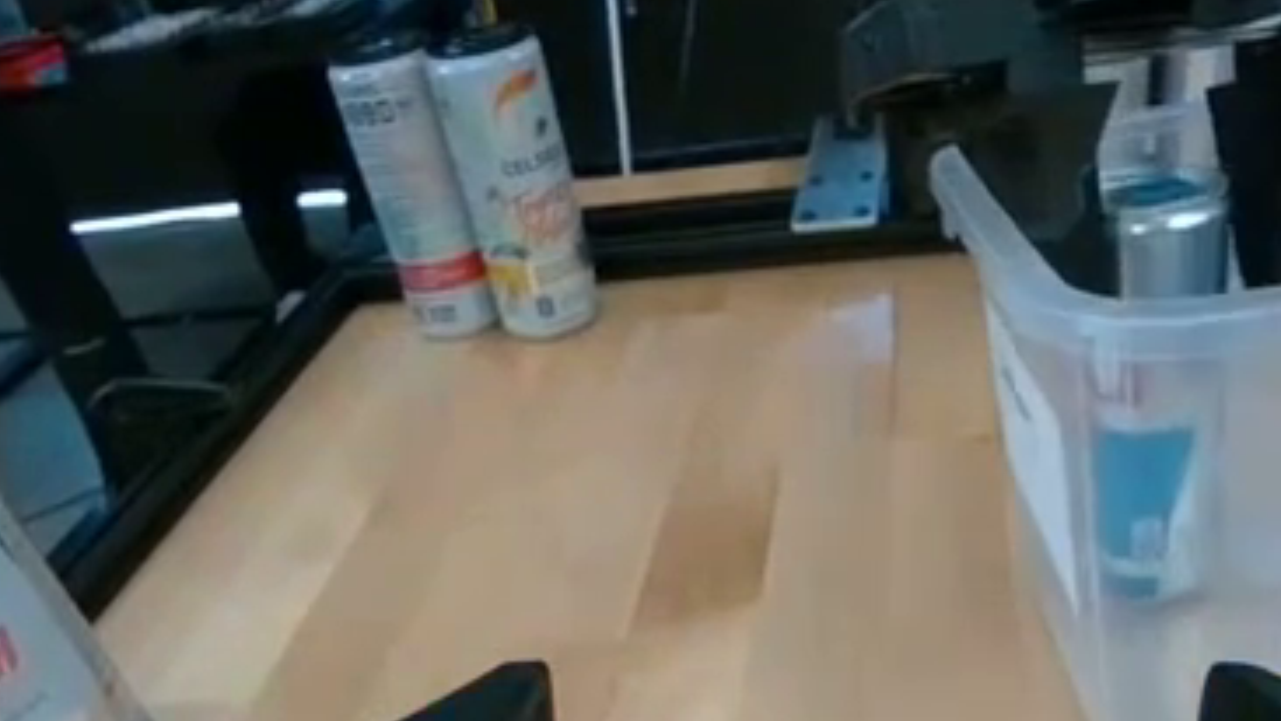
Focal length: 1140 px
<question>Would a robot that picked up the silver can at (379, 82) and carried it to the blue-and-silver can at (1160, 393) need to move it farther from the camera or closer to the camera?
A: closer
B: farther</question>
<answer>A</answer>
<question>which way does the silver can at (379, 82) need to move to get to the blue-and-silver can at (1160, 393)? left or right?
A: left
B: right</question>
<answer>B</answer>
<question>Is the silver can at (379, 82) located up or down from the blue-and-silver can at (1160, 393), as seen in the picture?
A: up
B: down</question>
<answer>A</answer>
